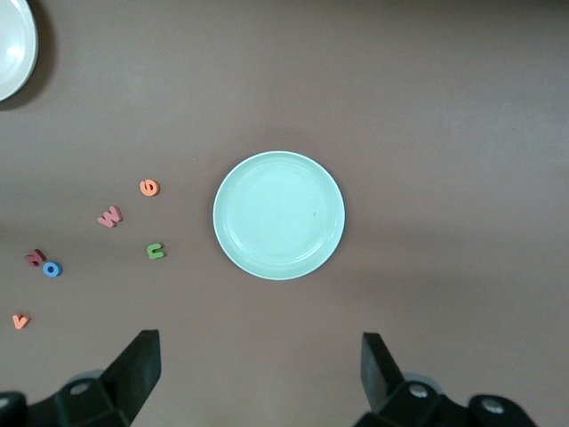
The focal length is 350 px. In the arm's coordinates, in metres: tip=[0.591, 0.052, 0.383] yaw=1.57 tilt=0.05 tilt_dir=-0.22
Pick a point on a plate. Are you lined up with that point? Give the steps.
Plate: at (279, 215)
Where the gripper would land: (280, 212)
Error right in the image: about -0.001 m
Error up in the image: about -0.005 m
Image right, in the arm's axes = (cos(yaw), sin(yaw)) = (cos(1.57), sin(1.57)) = (0.001, 1.000)
Image up, in the arm's axes = (-sin(yaw), cos(yaw)) = (-1.000, 0.001)
Move = error right * image right + error up * image up = -0.001 * (0.001, 1.000) + (-0.005) * (-1.000, 0.001) = (0.005, -0.001) m
Goal = tip + move = (0.591, 0.052) + (0.005, -0.001) = (0.596, 0.051) m
Distance to move = sqrt(0.005^2 + (-0.001)^2) = 0.005 m
Lined up (within 0.02 m)? 0.005 < 0.02, so yes
